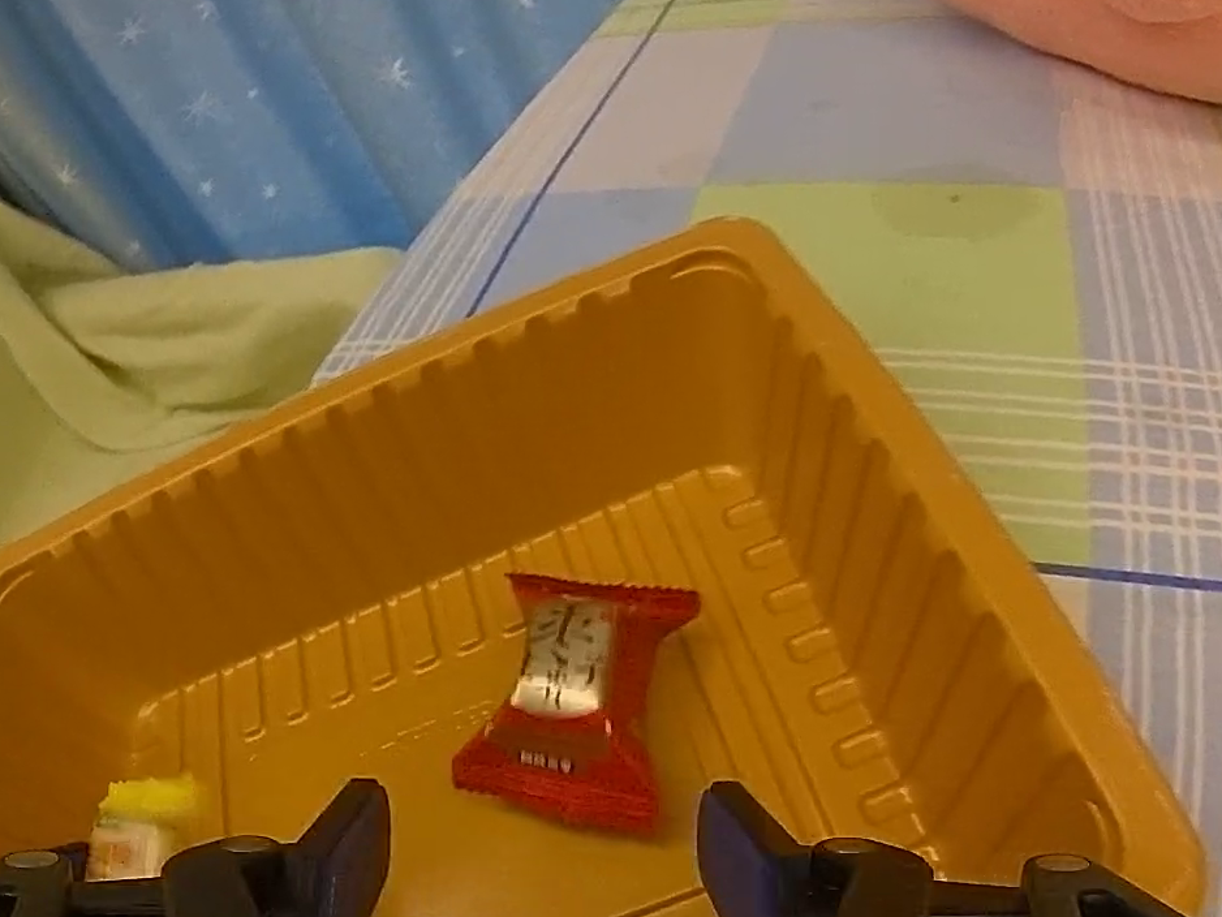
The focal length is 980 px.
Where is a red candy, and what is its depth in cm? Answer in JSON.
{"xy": [563, 752], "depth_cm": 22.3}
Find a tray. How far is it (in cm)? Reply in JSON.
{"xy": [288, 611], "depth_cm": 29.9}
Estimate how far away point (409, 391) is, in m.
0.265
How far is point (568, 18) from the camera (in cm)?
66.1
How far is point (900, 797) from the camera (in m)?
0.211
